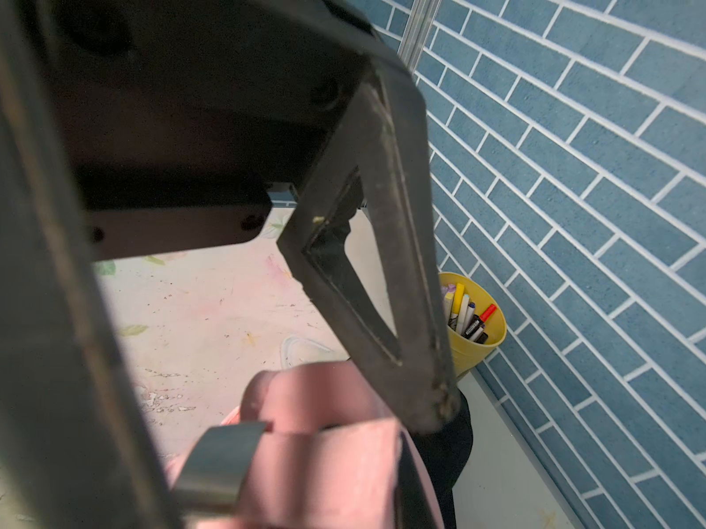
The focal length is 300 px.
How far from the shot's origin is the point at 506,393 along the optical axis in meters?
0.488

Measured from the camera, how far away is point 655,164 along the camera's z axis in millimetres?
310

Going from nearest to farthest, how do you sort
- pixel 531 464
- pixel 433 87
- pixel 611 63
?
1. pixel 611 63
2. pixel 531 464
3. pixel 433 87

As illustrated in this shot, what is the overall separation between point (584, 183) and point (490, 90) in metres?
0.214

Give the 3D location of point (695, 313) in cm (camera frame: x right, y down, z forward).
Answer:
(37.2, 4.9, 28.8)

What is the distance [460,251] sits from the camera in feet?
1.805

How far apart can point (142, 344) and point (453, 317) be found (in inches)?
15.95

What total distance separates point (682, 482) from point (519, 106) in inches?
19.49

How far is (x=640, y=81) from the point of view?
12.51 inches

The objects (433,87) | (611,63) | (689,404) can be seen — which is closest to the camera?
(689,404)

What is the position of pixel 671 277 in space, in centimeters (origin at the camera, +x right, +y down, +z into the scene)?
(35.9, 1.3, 30.2)

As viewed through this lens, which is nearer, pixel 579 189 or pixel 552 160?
pixel 579 189

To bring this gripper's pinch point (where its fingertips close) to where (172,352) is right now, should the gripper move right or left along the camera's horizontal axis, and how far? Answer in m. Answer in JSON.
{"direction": "left", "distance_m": 0.232}

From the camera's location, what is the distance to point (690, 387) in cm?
29.3

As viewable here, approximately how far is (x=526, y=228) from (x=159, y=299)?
543mm

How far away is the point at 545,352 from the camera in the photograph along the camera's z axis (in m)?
0.427

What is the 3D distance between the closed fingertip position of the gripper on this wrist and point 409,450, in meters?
0.014

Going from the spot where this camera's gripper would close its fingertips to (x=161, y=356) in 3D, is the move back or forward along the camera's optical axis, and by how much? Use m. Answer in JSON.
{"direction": "forward", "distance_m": 0.290}

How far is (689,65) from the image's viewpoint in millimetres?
284

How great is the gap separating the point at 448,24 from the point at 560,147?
0.318 metres

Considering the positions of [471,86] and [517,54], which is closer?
[517,54]

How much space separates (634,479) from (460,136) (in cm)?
53.5

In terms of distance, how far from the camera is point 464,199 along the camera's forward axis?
535mm

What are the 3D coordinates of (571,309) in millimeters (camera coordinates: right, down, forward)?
(310, 59, 393)

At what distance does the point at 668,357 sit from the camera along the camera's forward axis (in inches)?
12.10

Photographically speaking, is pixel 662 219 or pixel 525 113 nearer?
pixel 662 219

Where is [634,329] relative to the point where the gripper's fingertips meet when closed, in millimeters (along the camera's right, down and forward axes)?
(337, 20, 239)
